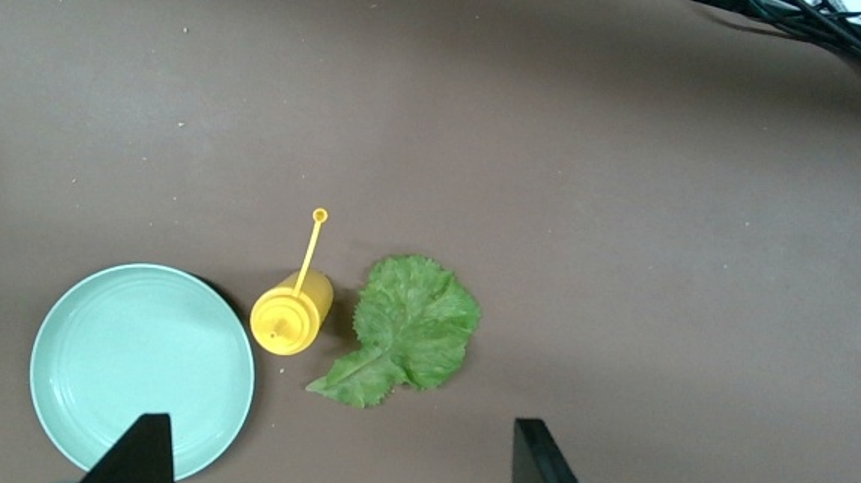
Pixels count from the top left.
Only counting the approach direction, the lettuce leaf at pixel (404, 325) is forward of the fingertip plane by 35.7 cm.
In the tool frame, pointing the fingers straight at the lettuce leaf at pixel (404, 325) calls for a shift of 3.0 cm to the right and 7.8 cm down.
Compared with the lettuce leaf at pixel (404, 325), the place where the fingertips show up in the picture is lower.
